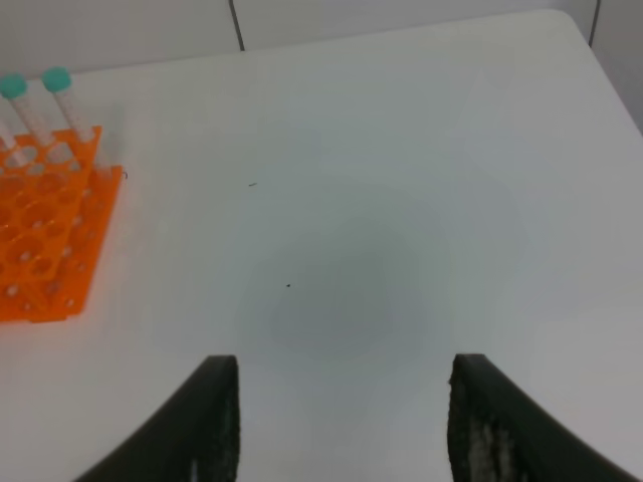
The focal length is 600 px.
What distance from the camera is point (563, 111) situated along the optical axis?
0.550 metres

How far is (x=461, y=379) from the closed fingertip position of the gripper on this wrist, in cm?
2.5

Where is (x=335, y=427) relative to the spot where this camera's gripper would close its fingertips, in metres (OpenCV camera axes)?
(0.005, 0.085, 0.267)

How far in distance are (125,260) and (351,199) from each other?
0.194 m

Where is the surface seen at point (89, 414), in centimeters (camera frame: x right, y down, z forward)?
(-15.5, 11.5, 41.4)

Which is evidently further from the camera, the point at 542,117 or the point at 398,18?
the point at 398,18

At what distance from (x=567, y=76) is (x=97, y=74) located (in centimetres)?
49.5

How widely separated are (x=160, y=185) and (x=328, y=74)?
0.695 feet

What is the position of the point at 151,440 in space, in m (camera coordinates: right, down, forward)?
(-0.024, 0.028, 0.086)

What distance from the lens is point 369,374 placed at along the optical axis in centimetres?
40.7

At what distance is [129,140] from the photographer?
0.602 metres

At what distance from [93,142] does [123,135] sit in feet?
0.273

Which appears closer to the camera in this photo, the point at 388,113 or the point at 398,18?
the point at 388,113

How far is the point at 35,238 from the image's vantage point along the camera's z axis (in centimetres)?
45.4

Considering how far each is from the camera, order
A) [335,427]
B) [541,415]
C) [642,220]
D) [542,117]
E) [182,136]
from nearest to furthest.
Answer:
[541,415] < [335,427] < [642,220] < [542,117] < [182,136]

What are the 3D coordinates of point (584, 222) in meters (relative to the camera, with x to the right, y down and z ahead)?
(0.203, -0.017, 0.467)

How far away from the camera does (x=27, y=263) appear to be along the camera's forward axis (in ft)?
1.440

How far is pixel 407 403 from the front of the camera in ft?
1.282

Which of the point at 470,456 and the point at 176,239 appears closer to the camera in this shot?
the point at 470,456

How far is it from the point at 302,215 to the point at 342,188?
0.044 metres

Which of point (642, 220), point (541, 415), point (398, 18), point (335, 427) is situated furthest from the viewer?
point (398, 18)

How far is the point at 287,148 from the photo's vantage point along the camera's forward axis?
566mm

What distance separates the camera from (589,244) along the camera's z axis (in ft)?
1.488

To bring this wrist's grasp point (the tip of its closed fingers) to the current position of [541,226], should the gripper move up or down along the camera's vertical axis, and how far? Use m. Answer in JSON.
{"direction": "up", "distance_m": 0.045}

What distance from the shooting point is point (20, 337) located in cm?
46.2

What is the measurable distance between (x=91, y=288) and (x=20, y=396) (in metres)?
0.095

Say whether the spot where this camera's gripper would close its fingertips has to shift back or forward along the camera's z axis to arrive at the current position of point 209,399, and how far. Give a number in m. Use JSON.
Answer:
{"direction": "back", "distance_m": 0.022}
